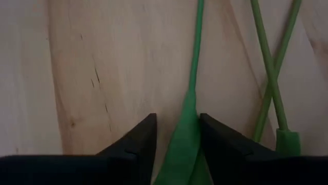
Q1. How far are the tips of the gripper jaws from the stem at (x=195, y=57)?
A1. Roughly 4.4 cm

